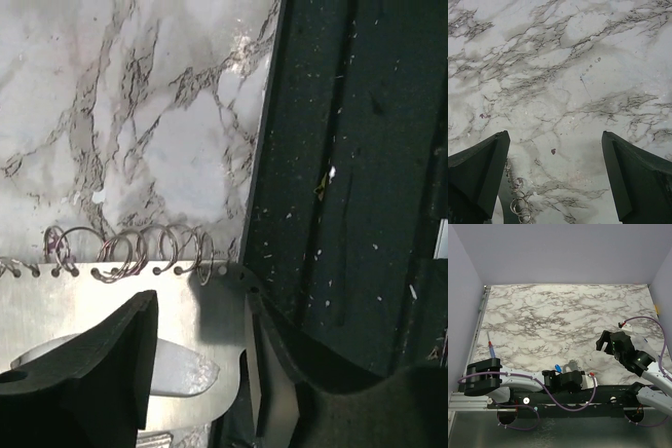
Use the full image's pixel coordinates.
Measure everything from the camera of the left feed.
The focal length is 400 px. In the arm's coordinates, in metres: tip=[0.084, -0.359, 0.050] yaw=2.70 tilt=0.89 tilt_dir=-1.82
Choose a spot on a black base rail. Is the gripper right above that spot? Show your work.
Black base rail: at (370, 206)
Where the gripper would land: (222, 291)
Error right in the image: about 0.065 m
Error up in the image: about 0.038 m
Image right, in the arm's axes = (cos(yaw), sin(yaw)) = (cos(2.70), sin(2.70)) = (-0.904, 0.427)
Image up, in the arm's axes = (-sin(yaw), cos(yaw)) = (-0.427, -0.904)
Move = error right * image right + error up * image up = 0.065 * (-0.904, 0.427) + 0.038 * (-0.427, -0.904) = (-0.075, -0.007) m
Goal = tip + move = (0.084, -0.359) + (-0.075, -0.007) = (0.009, -0.366) m
Distance to move = sqrt((-0.075)^2 + (-0.007)^2) = 0.075 m
Lined up (within 0.02 m)? 0.075 >= 0.02, so no
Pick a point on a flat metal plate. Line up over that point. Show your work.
Flat metal plate: at (82, 303)
Where the gripper would land: (222, 291)
Error right in the image: about -0.070 m
Error up in the image: about -0.008 m
Image right, in the arm's axes = (cos(yaw), sin(yaw)) = (cos(2.70), sin(2.70)) = (-0.904, 0.427)
Image up, in the arm's axes = (-sin(yaw), cos(yaw)) = (-0.427, -0.904)
Move = error right * image right + error up * image up = -0.070 * (-0.904, 0.427) + (-0.008) * (-0.427, -0.904) = (0.067, -0.023) m
Goal = tip + move = (0.084, -0.359) + (0.067, -0.023) = (0.151, -0.382) m
Distance to move = sqrt(0.067^2 + (-0.023)^2) = 0.071 m
Lined up already (within 0.02 m)? 0.071 >= 0.02, so no
